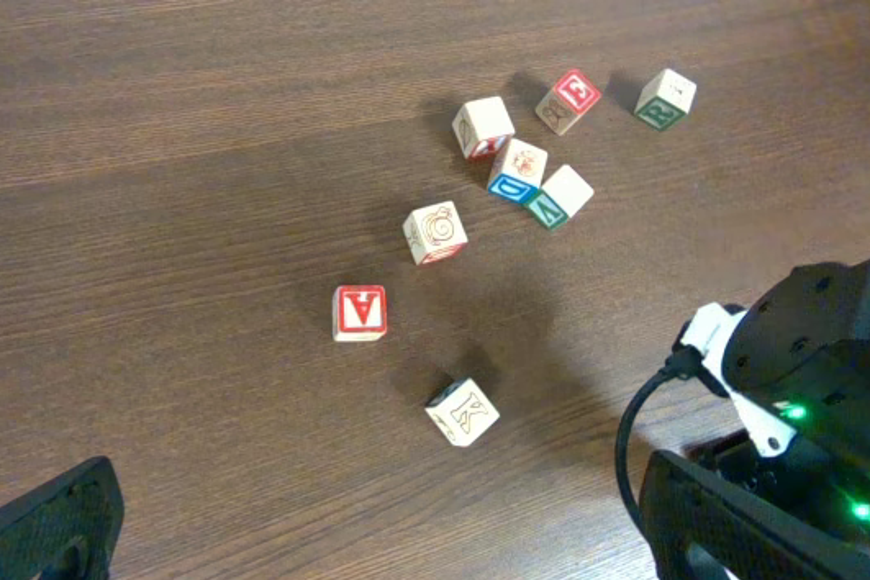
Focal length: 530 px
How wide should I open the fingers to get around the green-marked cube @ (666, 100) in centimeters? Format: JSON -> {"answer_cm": 3.9}
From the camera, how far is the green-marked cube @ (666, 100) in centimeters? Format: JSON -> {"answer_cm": 42.1}
